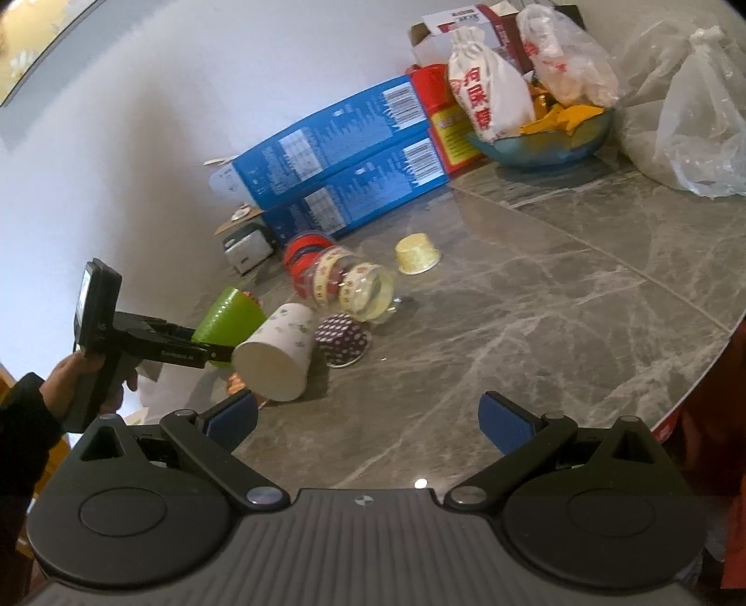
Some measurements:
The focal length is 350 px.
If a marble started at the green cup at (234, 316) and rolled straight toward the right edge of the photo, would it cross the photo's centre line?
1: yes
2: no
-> 1
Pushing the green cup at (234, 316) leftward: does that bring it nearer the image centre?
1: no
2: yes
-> 1
